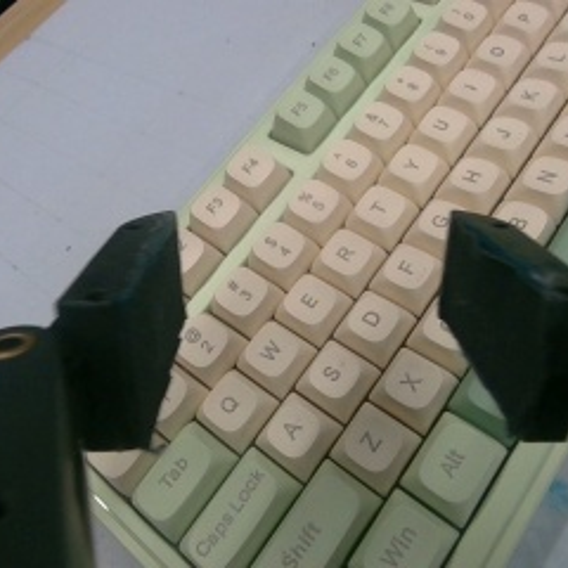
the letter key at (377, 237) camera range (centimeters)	16.0
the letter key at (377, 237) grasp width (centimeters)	1.7
